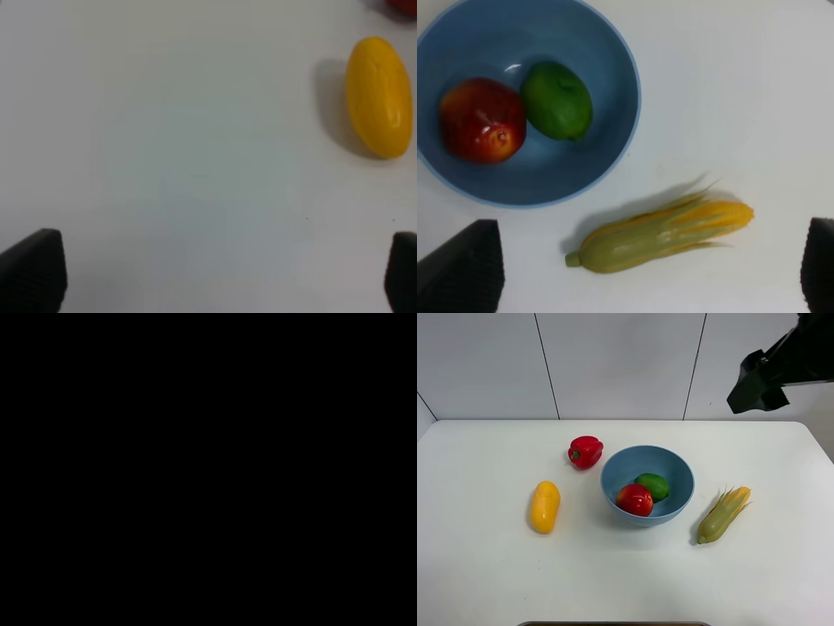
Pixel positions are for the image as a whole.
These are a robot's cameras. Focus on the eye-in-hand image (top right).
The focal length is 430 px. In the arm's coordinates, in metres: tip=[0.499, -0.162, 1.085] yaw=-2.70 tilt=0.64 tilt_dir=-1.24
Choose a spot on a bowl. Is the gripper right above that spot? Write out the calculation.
Bowl: at (602, 37)
Spot straight below the gripper: (612, 251)
Gap right in the image ≈ -0.013 m
Gap up in the image ≈ 0.195 m
Image right, in the arm's axes = (cos(yaw), sin(yaw)) = (cos(-2.70), sin(-2.70)) = (-0.904, -0.427)
Image up, in the arm's axes = (-sin(yaw), cos(yaw)) = (0.427, -0.904)
Move = gap right × image right + gap up × image up = -0.013 × (-0.904, -0.427) + 0.195 × (0.427, -0.904) = (0.095, -0.171) m
Goal = tip + move = (0.499, -0.162) + (0.095, -0.171) = (0.594, -0.333) m
Distance to move = √(0.095² + (-0.171)²) = 0.196 m
Lined up (within 0.02 m)? 0.196 ≥ 0.02, so no
